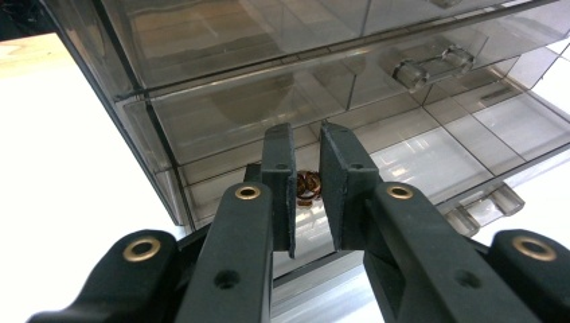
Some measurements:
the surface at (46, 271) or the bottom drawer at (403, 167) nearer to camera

The nearer one is the surface at (46, 271).

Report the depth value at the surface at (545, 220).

About 13.9 cm from the camera.

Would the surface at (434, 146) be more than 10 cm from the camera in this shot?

yes

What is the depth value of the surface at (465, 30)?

Roughly 12.2 cm.

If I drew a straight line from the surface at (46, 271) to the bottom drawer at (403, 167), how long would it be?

Estimated: 17.2 cm.

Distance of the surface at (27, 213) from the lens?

That's 13.9 cm.

